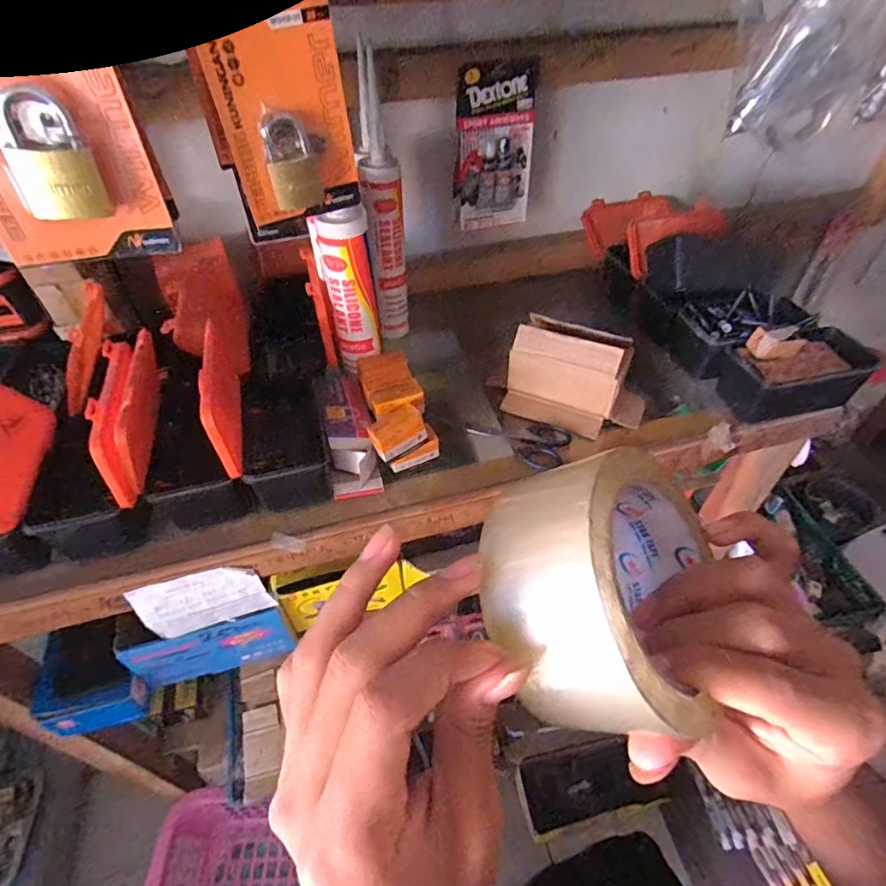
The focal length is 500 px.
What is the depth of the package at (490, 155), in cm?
62.7
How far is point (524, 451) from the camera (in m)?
0.55
